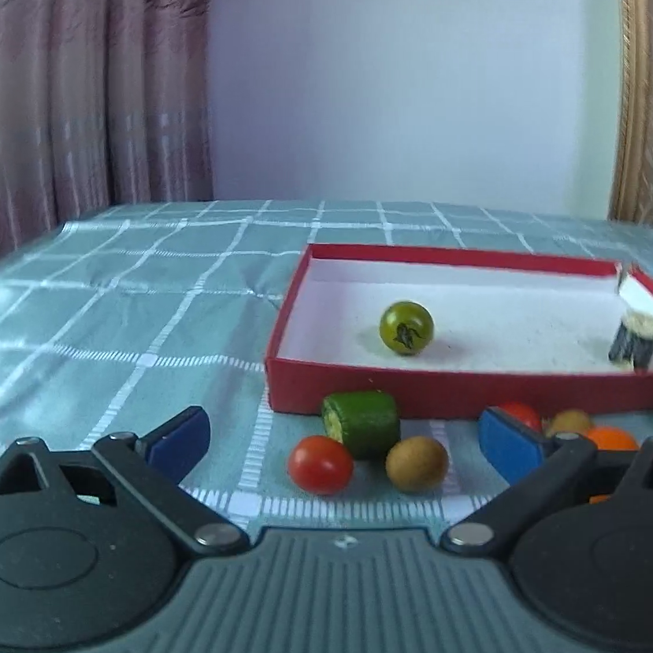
Q: If a tool must reach the dark cut stub from the side not facing the brown kiwi-like fruit at [416, 462], is that left or right, from the camera's view?
A: Right
Q: Would shifting the brown kiwi-like fruit at [416, 462] to the left, in the camera's view, reduce its clearance from the dark cut stub?
A: No
Q: Using a heat-style depth colormap where near is light and far is dark, would the brown kiwi-like fruit at [416, 462] or the dark cut stub be the lighter patch? Answer the brown kiwi-like fruit at [416, 462] or the dark cut stub.
A: The brown kiwi-like fruit
Q: Under the rule 'ignore the brown kiwi-like fruit at [416, 462] unless it is the farther of it and the green tomato at [407, 327] from the lens', is the brown kiwi-like fruit at [416, 462] ignored?
A: Yes
Q: Does a band rising from the image's bottom edge touch the green tomato at [407, 327] before it touches the red tomato at [321, 463]?
A: No
Q: If the items were listed from top to bottom as they appear in the image, would the red tomato at [321, 463] come after the green tomato at [407, 327]?
A: Yes
